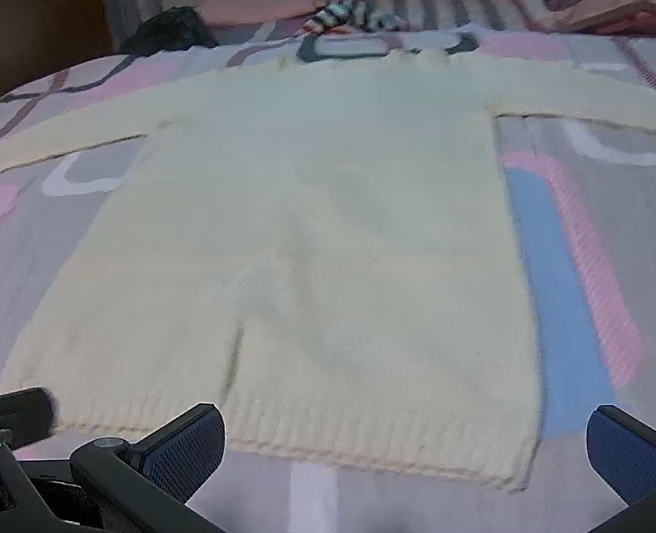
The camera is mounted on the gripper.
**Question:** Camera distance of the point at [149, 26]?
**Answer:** Roughly 119.6 centimeters.

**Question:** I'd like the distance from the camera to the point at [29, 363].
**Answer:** Roughly 35.7 centimeters.

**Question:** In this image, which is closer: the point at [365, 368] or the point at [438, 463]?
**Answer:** The point at [438, 463].

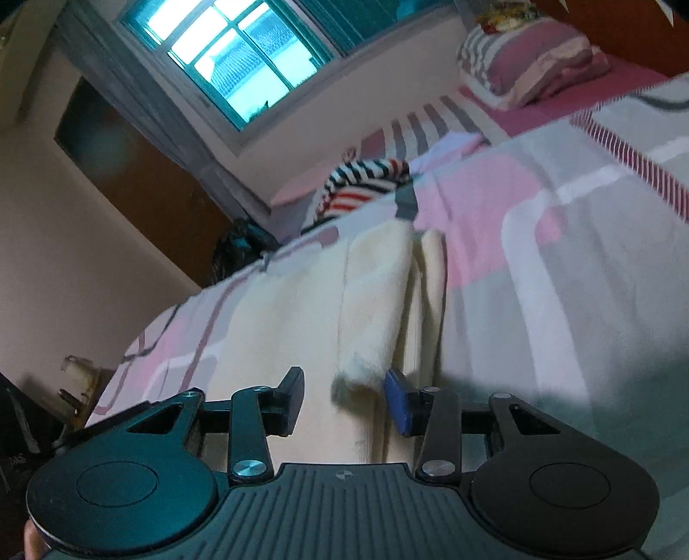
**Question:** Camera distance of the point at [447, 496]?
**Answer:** Roughly 4.8 centimeters.

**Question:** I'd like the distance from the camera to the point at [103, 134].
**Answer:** Roughly 167.3 centimeters.

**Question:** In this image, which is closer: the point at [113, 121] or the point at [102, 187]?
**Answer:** The point at [113, 121].

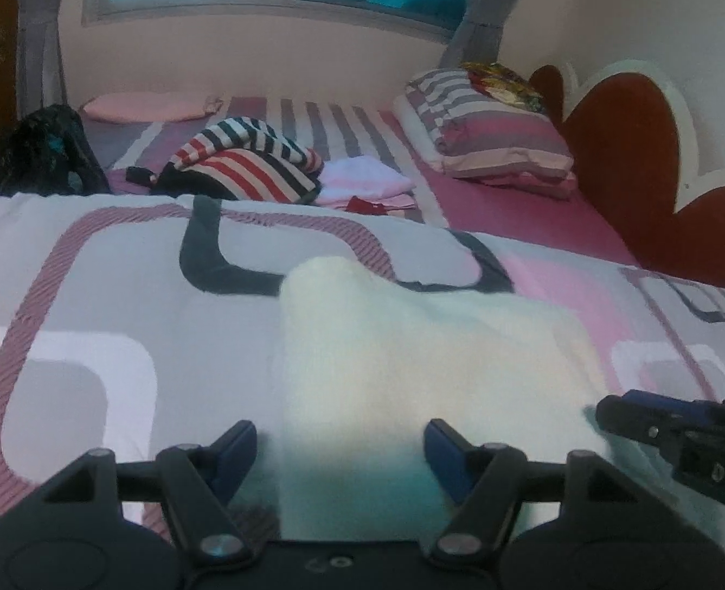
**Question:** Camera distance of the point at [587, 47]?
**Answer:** Roughly 132.1 centimeters.

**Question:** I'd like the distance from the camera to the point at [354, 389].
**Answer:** Roughly 16.4 centimeters.

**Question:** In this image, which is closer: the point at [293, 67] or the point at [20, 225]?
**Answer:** The point at [20, 225].

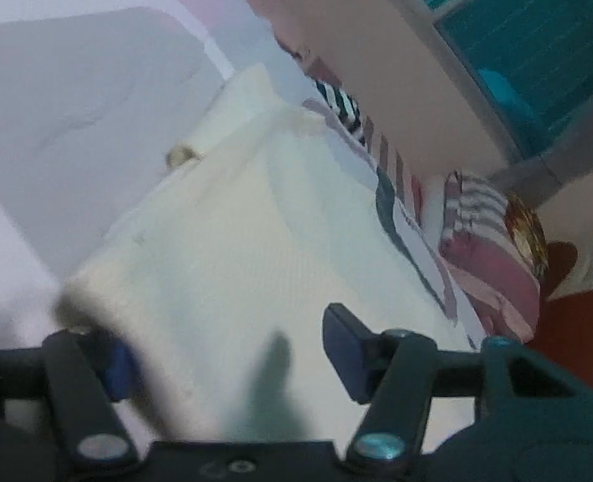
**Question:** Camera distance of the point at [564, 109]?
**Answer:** Roughly 182.4 centimeters.

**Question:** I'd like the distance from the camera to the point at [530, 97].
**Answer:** Roughly 183.1 centimeters.

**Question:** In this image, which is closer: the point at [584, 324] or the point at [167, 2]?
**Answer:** The point at [167, 2].

